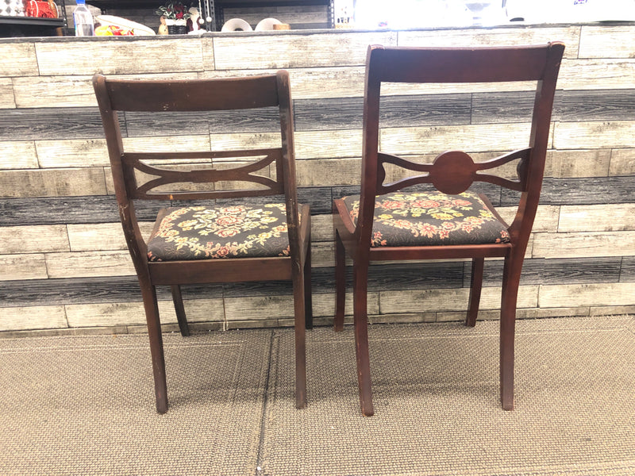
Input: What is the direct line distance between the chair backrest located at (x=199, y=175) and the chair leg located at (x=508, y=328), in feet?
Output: 2.8 ft.
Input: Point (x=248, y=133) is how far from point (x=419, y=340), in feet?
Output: 2.6 ft.
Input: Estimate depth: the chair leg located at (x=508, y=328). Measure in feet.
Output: 5.6 ft.
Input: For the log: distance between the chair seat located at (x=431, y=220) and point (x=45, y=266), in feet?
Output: 3.8 ft.
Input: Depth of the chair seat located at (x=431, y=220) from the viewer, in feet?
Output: 5.5 ft.
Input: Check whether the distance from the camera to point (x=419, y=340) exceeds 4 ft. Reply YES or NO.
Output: YES.
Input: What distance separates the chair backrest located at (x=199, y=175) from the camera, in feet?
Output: 4.9 ft.
